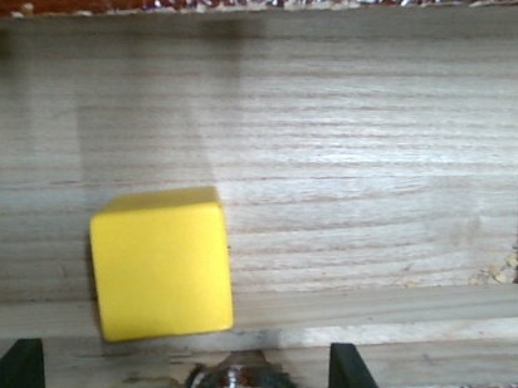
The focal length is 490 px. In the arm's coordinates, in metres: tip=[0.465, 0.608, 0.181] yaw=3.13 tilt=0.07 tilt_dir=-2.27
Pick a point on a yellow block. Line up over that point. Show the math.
Yellow block: pixel (160, 247)
Where the gripper would land: (191, 331)
Gap right in the picture: about -0.010 m
Gap up in the picture: about 0.033 m
Picture right, in the arm's axes = (cos(yaw), sin(yaw)) = (cos(3.13), sin(3.13)) = (-1.000, 0.012)
Picture up, in the arm's axes = (-sin(yaw), cos(yaw)) = (-0.012, -1.000)
Move = gap right * picture right + gap up * picture up = -0.010 * (-1.000, 0.012) + 0.033 * (-0.012, -1.000) = (0.010, -0.033) m
Goal = tip + move = (0.465, 0.608) + (0.010, -0.033) = (0.475, 0.575) m
Distance to move = sqrt(0.010^2 + (-0.033)^2) = 0.034 m
Already lined up (within 0.02 m)? 0.034 >= 0.02, so no
